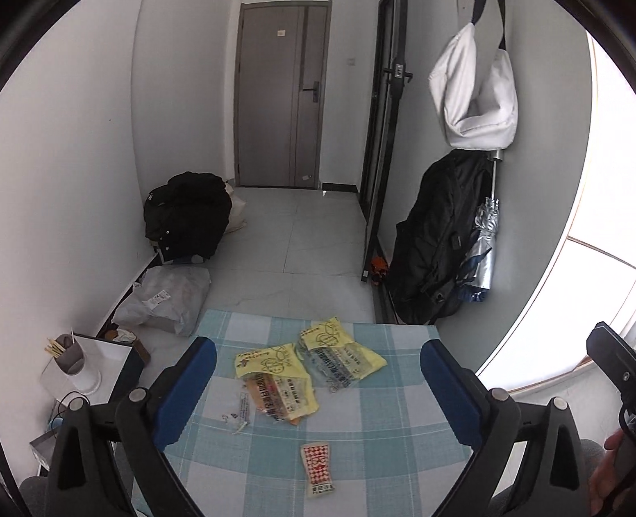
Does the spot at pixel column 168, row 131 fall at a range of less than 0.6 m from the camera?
no
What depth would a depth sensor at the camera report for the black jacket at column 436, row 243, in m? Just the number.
0.500
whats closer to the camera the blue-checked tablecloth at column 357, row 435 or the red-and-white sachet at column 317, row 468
red-and-white sachet
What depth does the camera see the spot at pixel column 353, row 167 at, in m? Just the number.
2.376
